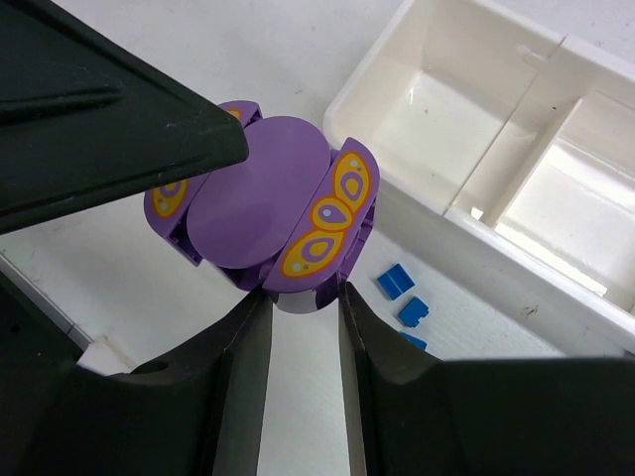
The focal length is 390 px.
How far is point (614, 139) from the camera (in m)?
0.198
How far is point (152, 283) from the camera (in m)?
0.256
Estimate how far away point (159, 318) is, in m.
0.252
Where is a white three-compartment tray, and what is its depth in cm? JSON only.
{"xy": [494, 119], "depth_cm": 23.1}
